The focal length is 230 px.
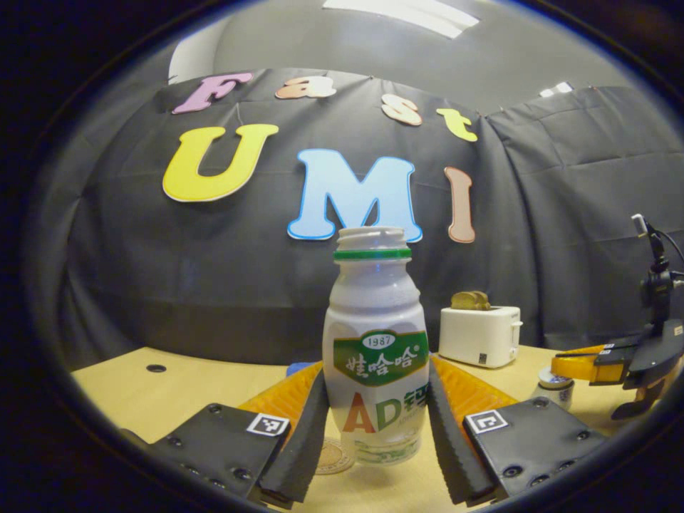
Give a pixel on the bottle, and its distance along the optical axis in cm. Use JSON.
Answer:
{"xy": [375, 349], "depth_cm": 8.6}

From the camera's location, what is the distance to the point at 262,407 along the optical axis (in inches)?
2.92

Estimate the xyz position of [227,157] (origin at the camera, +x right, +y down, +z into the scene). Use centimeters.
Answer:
(-36.3, -33.8, 58.3)

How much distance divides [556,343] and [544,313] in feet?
0.609

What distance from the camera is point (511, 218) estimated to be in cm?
82.2

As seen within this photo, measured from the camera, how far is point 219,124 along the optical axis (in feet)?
1.944

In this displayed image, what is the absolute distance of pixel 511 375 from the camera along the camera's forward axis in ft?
1.037

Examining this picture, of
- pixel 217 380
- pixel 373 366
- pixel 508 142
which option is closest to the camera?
pixel 373 366

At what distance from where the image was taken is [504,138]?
3.109 feet

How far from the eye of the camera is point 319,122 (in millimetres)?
672

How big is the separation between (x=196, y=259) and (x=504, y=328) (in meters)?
0.767

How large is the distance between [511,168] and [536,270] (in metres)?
0.621

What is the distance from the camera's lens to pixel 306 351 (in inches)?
21.34

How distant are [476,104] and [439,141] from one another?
809mm

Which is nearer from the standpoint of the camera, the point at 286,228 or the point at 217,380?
the point at 217,380

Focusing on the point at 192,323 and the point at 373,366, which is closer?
the point at 373,366

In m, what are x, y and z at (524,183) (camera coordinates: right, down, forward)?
(0.900, -0.439, 0.842)

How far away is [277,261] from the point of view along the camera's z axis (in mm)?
569
